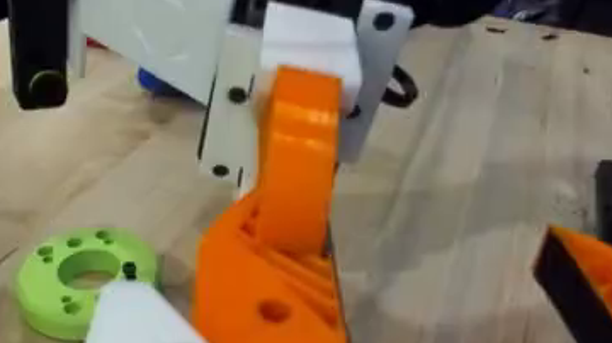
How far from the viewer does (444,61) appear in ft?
2.554

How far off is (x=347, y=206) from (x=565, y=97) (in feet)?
1.167

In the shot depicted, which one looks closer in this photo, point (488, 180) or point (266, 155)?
point (266, 155)

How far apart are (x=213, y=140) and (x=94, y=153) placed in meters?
0.302

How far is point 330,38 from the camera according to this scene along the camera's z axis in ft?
0.697

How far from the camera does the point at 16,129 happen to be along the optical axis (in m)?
0.549

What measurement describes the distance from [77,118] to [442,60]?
443 millimetres

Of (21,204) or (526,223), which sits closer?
(21,204)

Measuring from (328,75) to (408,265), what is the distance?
28.0 centimetres

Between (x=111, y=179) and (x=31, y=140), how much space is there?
100 mm

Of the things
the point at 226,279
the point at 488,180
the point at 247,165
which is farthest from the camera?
the point at 488,180

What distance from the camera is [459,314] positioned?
1.335 ft

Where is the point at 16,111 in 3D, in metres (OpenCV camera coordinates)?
(-0.278, -0.058, 0.579)

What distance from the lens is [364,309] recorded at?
0.400 m

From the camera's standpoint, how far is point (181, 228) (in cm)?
45.2

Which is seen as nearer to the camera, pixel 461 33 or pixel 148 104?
pixel 148 104

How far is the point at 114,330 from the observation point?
0.439ft

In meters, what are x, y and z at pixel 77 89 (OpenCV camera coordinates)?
(-0.235, -0.085, 0.629)

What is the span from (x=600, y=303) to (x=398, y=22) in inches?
4.68

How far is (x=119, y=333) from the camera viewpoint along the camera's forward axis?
133 millimetres

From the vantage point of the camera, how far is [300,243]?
17.2 centimetres

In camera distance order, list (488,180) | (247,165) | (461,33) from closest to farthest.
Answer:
(247,165) < (488,180) < (461,33)

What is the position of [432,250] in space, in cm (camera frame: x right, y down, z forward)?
(9.3, 5.9, 46.2)
